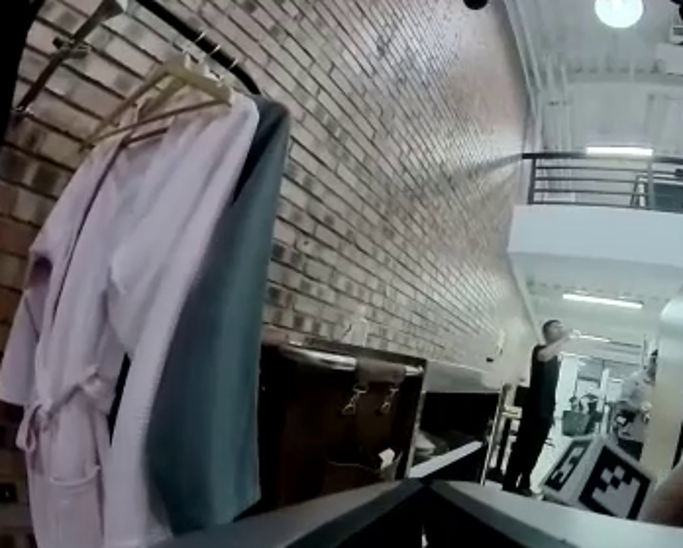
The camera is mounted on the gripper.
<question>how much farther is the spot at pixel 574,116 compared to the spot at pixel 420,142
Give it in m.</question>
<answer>Around 2.28 m, I think.</answer>
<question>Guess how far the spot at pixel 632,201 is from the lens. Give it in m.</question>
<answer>Looks like 2.46 m.</answer>
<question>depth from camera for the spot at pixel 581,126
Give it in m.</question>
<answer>It's about 3.80 m away.</answer>
